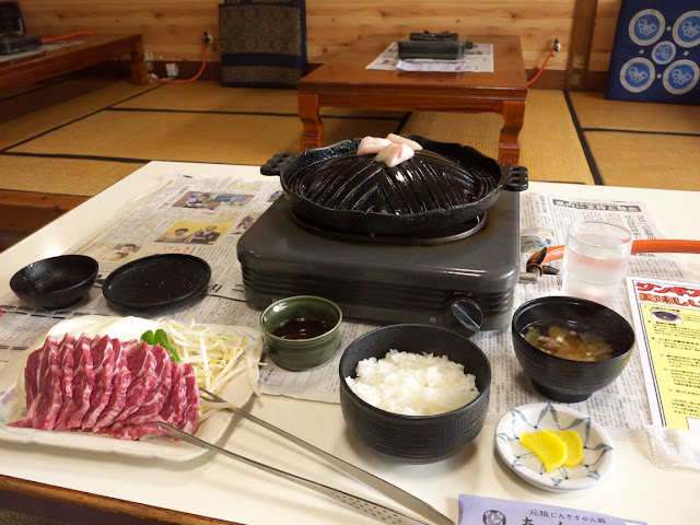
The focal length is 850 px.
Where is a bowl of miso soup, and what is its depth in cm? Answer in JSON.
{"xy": [570, 346], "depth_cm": 83.0}
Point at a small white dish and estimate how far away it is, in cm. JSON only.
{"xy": [553, 421], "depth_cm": 76.4}
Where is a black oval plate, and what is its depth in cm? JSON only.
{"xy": [156, 281], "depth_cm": 99.5}
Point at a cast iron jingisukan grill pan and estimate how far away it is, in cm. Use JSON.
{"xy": [392, 188], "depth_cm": 91.7}
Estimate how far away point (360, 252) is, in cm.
88.5
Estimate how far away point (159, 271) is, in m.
1.014
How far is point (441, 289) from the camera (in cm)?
86.1
